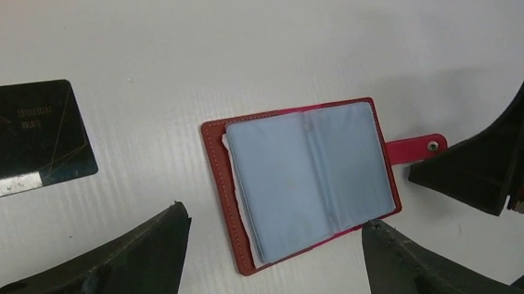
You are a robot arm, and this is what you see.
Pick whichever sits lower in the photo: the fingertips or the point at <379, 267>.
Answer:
The point at <379, 267> is lower in the photo.
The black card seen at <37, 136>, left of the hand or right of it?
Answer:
Hmm, left.
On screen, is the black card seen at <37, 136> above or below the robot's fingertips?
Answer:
In the 2D image, the black card seen at <37, 136> is above the robot's fingertips.
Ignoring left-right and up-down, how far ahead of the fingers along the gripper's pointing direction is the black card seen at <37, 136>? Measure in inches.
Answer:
About 2 in along the axis.
